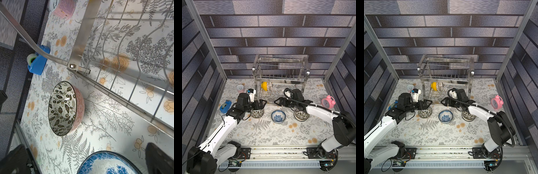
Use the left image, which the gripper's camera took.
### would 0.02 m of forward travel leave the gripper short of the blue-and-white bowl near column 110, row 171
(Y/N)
Y

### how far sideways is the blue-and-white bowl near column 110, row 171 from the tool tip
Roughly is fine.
That's 4 cm right.

